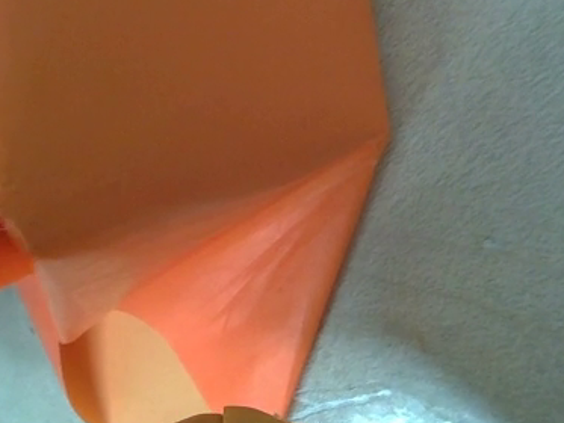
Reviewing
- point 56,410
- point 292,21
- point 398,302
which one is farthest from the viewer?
point 56,410

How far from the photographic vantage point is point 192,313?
0.124m

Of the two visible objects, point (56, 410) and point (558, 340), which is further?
point (56, 410)

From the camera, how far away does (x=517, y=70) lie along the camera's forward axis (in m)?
0.087

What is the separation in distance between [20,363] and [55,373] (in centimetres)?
2.0

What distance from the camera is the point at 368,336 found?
0.108 m

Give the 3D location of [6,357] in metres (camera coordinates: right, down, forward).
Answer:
(-0.094, 0.050, 0.194)

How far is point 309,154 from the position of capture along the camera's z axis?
9.2 centimetres

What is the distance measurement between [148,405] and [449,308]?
0.086 meters

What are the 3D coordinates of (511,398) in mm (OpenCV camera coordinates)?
(35, 29, 95)

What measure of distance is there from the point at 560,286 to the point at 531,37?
0.115ft

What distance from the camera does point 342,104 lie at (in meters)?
0.092

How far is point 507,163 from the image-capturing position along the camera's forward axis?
0.090m

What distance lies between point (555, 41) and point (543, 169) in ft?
0.057

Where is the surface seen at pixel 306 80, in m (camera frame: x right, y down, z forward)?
(0.003, -0.018, 0.085)

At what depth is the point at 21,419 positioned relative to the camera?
0.195 meters

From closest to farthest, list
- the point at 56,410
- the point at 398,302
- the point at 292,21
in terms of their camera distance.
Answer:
the point at 292,21 → the point at 398,302 → the point at 56,410

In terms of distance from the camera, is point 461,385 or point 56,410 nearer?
point 461,385

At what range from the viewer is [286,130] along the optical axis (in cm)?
8.5

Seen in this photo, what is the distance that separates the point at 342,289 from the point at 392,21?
4.7cm

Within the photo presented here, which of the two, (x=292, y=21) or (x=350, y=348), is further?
(x=350, y=348)

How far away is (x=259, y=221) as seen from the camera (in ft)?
0.346

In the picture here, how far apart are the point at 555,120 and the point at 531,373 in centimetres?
3.8
